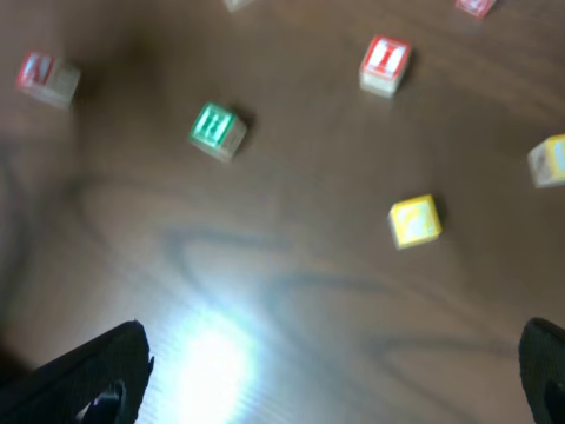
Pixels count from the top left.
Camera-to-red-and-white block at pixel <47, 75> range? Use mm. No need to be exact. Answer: 336 millimetres
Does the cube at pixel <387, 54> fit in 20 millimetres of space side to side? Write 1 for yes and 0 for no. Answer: 0
